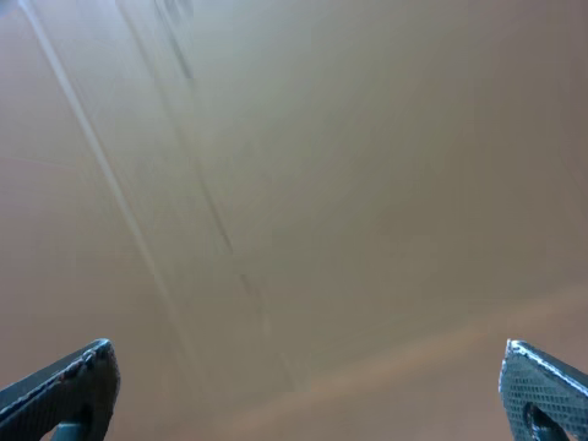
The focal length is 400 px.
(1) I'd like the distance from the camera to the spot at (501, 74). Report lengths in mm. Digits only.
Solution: 554
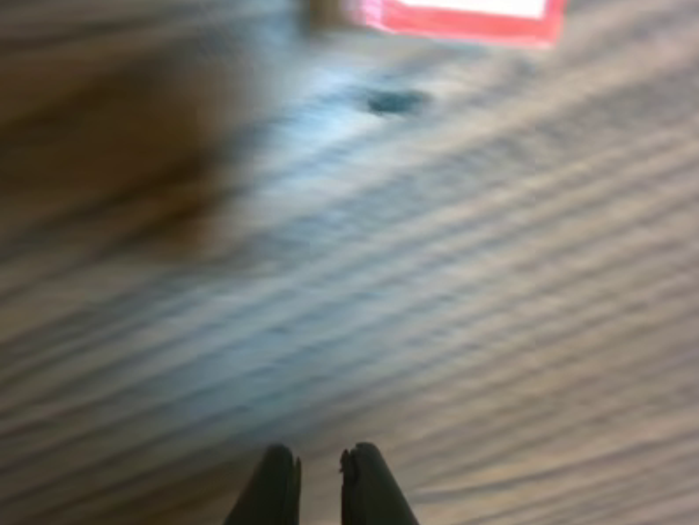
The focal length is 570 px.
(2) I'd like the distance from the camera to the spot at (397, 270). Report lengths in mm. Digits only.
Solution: 128
